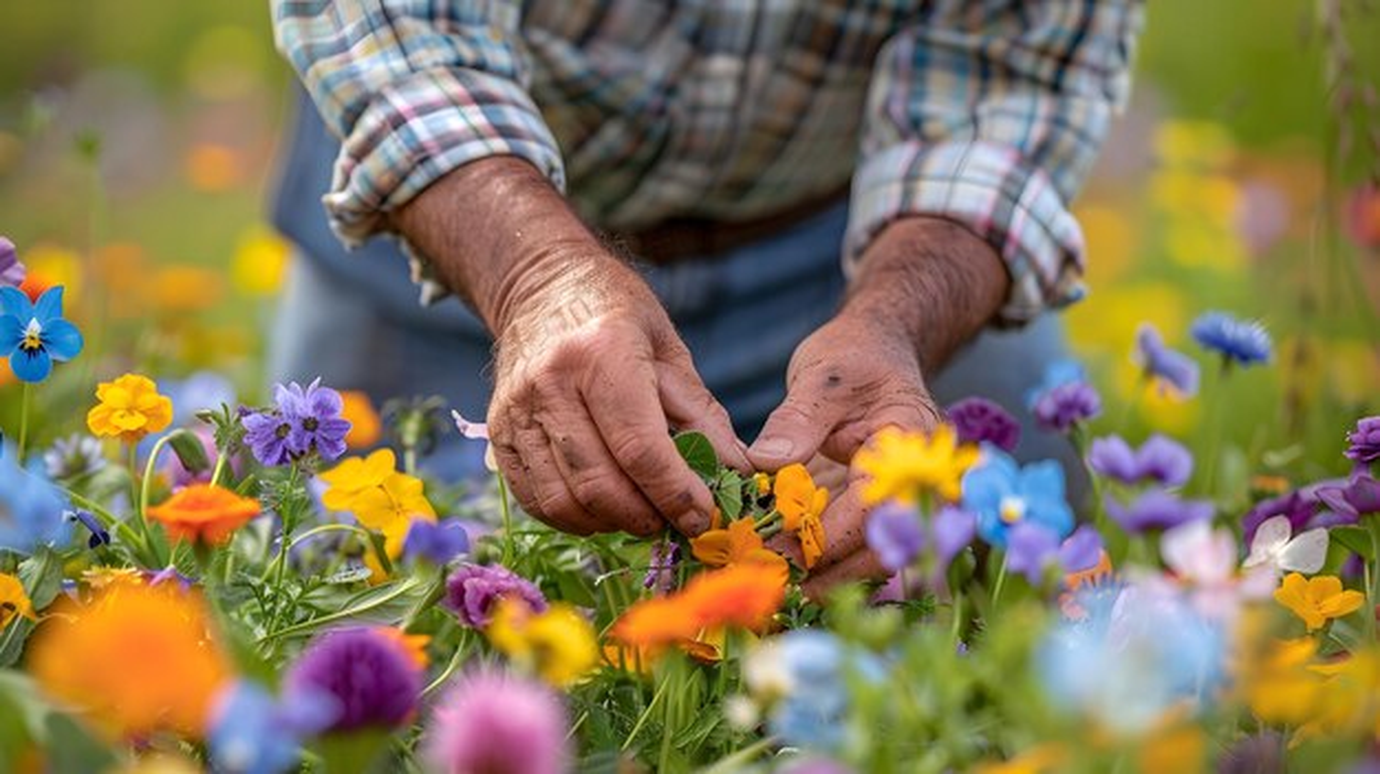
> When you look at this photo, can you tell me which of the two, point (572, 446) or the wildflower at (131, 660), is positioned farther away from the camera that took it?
point (572, 446)
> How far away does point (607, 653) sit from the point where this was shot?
120.7 centimeters
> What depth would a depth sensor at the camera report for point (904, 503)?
103.5 centimeters
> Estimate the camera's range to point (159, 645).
90.9 centimeters
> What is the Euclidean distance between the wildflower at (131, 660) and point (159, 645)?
1.0 centimeters
